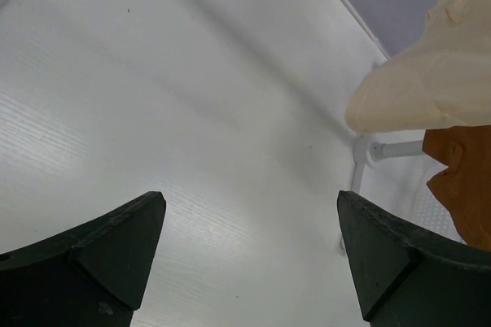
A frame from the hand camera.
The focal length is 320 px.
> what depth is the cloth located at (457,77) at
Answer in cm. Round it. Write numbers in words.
twenty-six centimetres
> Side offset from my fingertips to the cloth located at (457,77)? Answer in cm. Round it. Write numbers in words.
right: seventeen centimetres
